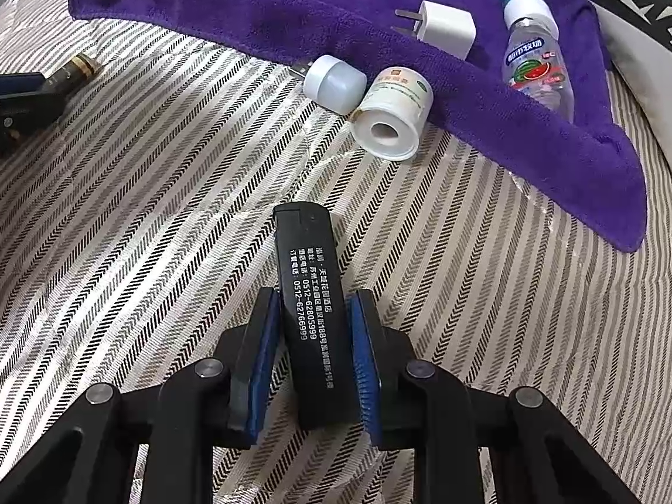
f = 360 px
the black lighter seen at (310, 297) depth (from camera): 11 centimetres
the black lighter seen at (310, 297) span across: 2 centimetres
